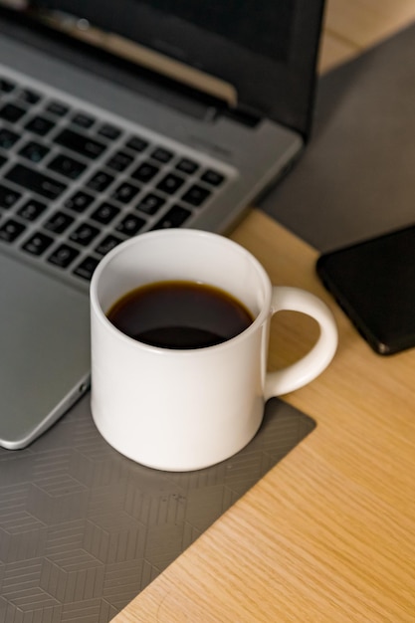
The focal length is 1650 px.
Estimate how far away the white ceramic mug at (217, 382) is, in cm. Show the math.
Edge pixels: (90, 349), (337, 349)
True span ≈ 11.6 cm
Apparent span = 337 - 90 = 247 px
Distance = focal length * true span / apparent span = 1650 * 11.6 / 247 = 77.5 cm
